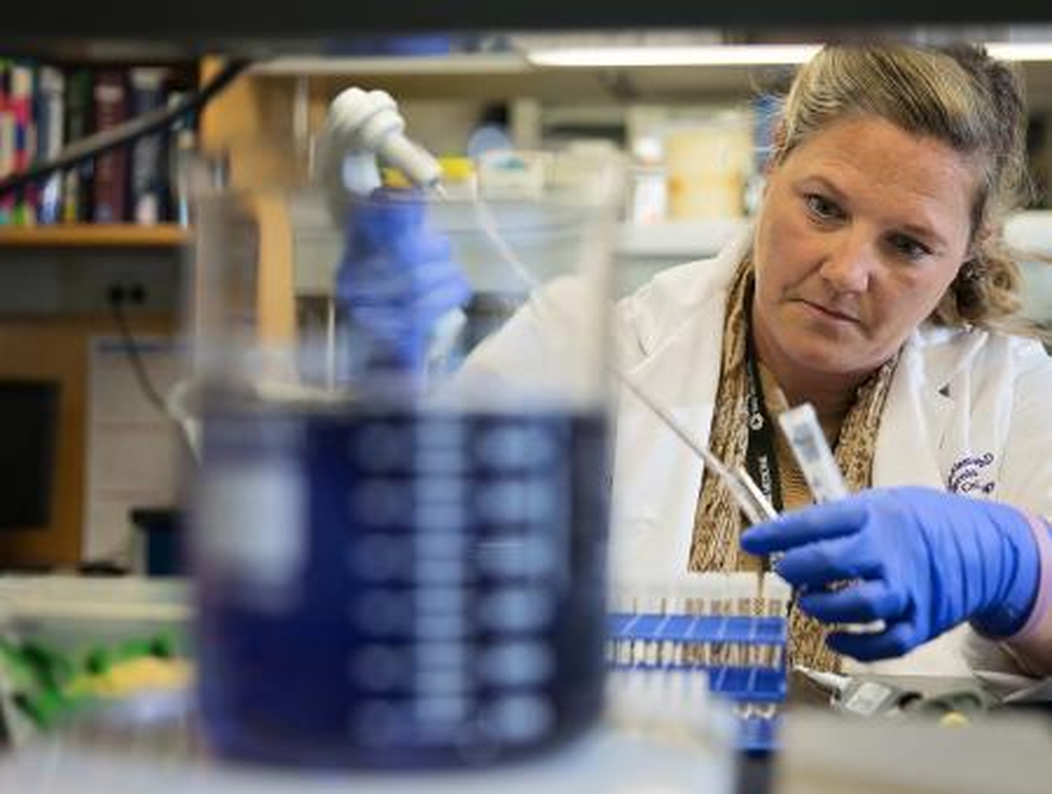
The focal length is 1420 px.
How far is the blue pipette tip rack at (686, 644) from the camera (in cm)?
71.9
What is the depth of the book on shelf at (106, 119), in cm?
264.8
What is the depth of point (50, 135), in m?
2.658
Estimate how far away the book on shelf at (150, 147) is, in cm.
264.3
